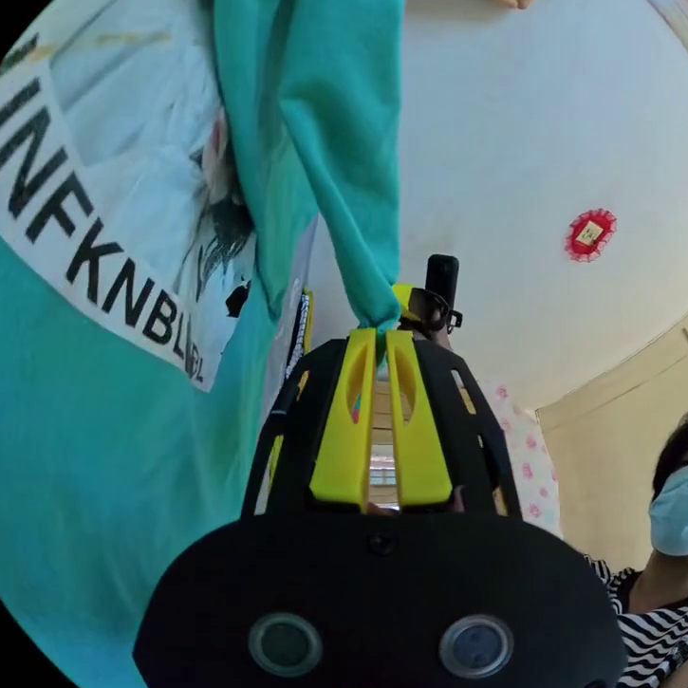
Question: depth from camera for the surface at (470, 296)
1) 190.6 centimetres 2) 120.3 centimetres
Answer: 2) 120.3 centimetres

Question: Of the surface at (294, 432) and the surface at (515, 204), which has the smaller depth?
1) the surface at (515, 204) 2) the surface at (294, 432)
Answer: 2) the surface at (294, 432)

Question: Find the depth of the surface at (572, 263).
1) 90.9 centimetres 2) 193.3 centimetres
Answer: 1) 90.9 centimetres

Question: Is the surface at (407, 215) at a shallower depth than the surface at (443, 425)?
1) Yes 2) No
Answer: 2) No

